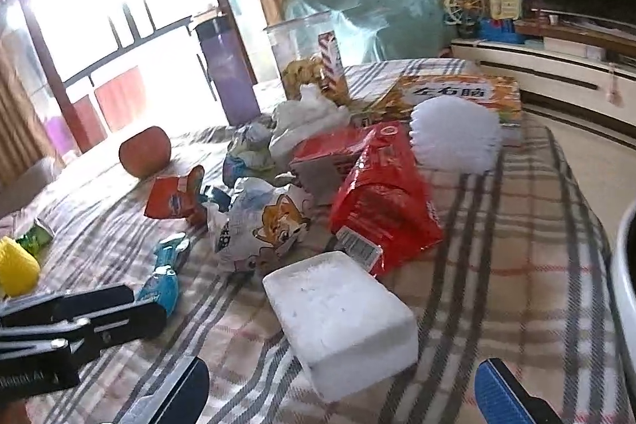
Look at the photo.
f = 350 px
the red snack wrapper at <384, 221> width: 61 mm
